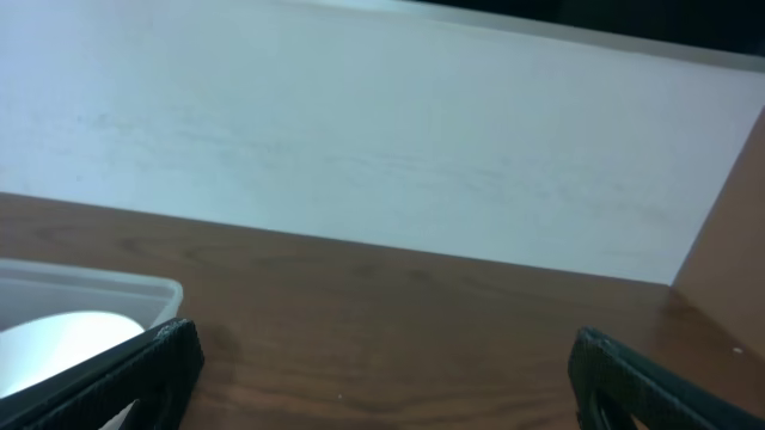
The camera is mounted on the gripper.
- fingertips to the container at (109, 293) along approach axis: 18 cm.
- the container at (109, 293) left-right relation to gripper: Left.
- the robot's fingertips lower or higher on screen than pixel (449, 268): Lower.
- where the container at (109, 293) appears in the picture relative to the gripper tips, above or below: Above.
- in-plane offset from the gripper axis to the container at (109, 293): Left by 22 cm, down by 11 cm.
